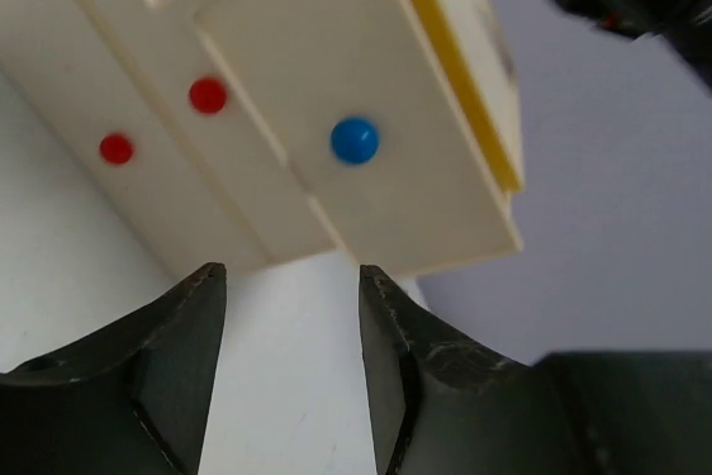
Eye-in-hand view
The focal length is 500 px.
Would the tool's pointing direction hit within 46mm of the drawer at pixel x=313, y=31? yes
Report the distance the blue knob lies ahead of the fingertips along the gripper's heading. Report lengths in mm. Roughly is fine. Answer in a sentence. The gripper's remaining advance to be level with the blue knob is 65mm.
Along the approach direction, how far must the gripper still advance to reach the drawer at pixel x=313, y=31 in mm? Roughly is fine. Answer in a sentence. For the fingertips to be even with the drawer at pixel x=313, y=31, the arm must advance 87mm.
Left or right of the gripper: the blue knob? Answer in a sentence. Horizontally, the blue knob is offset from the gripper to the right.
